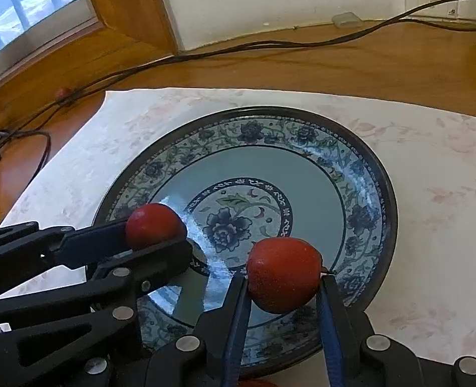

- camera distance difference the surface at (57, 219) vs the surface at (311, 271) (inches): 5
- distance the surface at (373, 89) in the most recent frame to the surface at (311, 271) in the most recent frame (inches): 8
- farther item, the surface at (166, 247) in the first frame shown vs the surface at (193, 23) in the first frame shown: surface at (193, 23) in the first frame shown
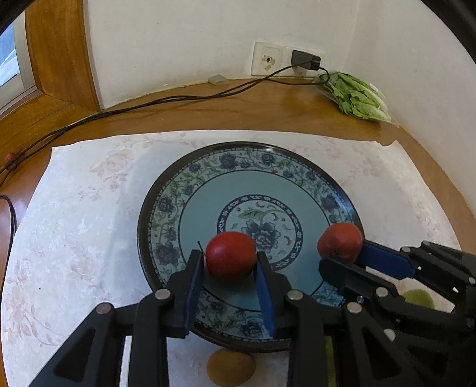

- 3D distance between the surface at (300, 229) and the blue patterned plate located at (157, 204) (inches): 4
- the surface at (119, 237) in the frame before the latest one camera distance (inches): 6
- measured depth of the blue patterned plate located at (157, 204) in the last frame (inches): 5
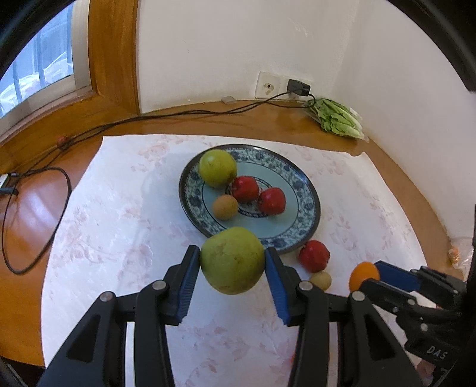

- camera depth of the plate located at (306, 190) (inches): 9
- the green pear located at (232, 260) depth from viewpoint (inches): 4
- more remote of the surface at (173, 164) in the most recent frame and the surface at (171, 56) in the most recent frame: surface at (171, 56) in the most recent frame
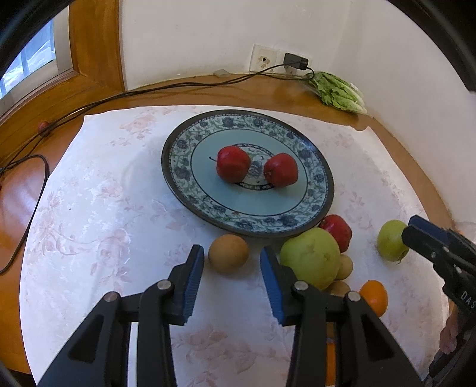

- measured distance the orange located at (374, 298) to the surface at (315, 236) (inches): 3
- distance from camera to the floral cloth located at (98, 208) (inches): 5
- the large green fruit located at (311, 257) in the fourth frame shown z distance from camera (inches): 4
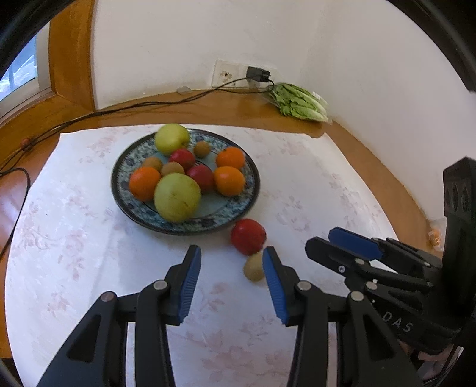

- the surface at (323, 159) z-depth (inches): 13
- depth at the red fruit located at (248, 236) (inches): 6
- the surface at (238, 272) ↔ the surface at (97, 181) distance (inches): 8
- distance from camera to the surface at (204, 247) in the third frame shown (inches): 4
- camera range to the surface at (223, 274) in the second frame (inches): 4
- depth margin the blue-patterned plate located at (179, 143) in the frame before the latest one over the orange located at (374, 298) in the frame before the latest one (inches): 3
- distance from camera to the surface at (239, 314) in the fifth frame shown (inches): 5
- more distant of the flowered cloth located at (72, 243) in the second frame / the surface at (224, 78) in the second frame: surface at (224, 78) in the second frame
